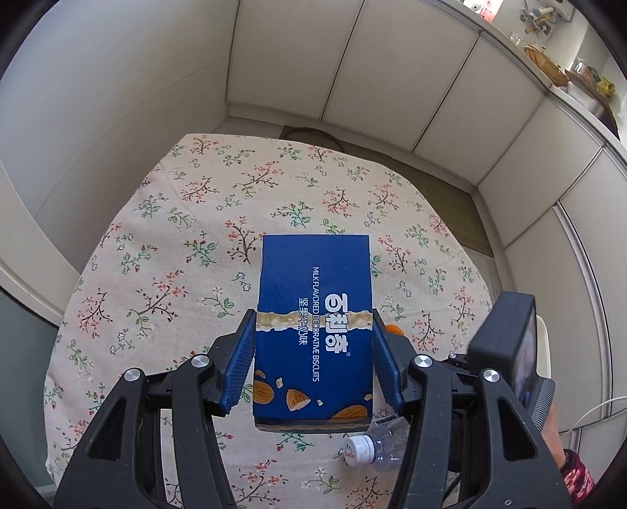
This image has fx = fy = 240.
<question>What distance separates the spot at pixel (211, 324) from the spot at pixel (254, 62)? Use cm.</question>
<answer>Approximately 88.0 centimeters.</answer>
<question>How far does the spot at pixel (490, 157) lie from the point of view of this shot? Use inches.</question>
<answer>I'd say 31.8 inches.</answer>
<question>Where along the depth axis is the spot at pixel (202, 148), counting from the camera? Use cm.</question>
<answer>Its depth is about 34.6 centimeters.</answer>
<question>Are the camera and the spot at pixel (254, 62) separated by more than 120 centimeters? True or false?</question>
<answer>false</answer>
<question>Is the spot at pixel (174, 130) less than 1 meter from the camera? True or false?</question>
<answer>true</answer>
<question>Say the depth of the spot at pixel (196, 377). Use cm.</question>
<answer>I'd estimate 6.7 centimeters.</answer>
